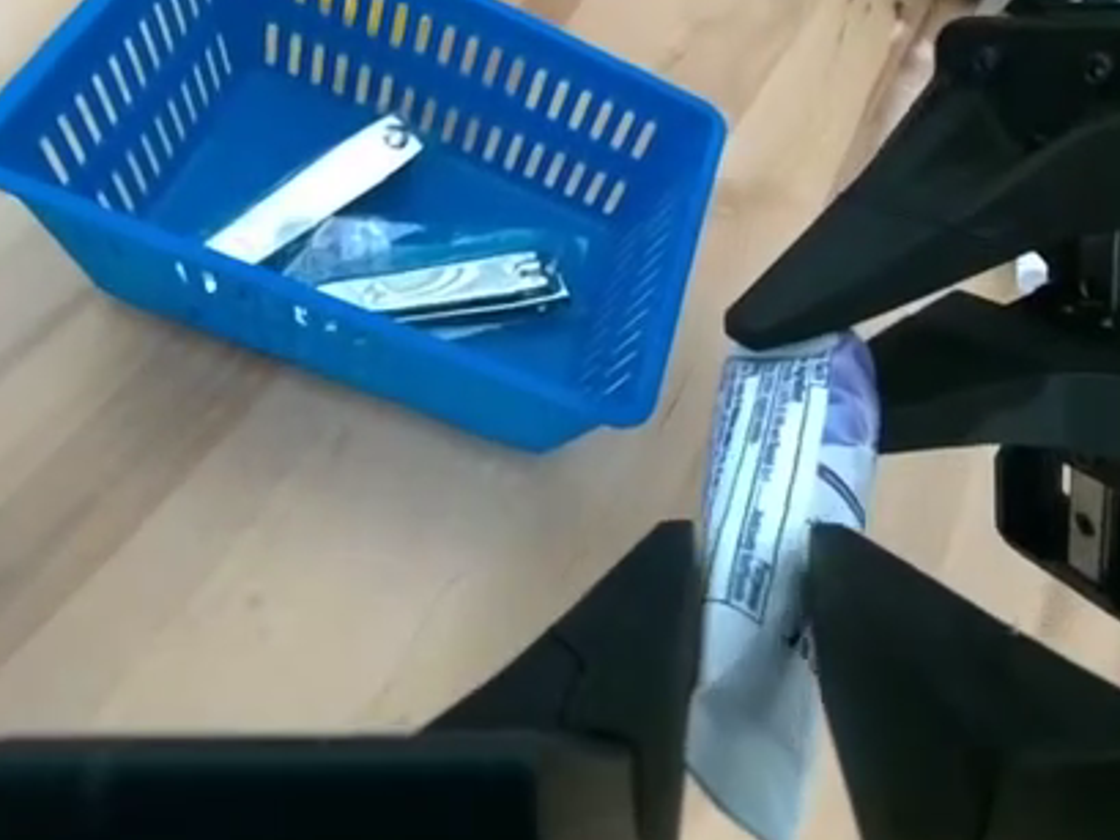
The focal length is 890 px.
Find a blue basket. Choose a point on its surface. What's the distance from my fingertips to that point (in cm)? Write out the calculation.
Where the fingertips would meet: at (757, 571), depth ≈ 11.0 cm
Blue basket: at (264, 34), depth ≈ 25.9 cm
Forward = object depth - fingertip depth = 25.9 - 11.0 = 14.9 cm
Right of the fingertips ≈ -13.1 cm
Down from the fingertips ≈ -13.2 cm
Distance = √(forward² + right² + down²) = √(14.9² + (-13.1)² + (-13.2)²) = 23.8 cm
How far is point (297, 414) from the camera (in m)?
0.235
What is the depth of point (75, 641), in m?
0.195
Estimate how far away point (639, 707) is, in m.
0.064
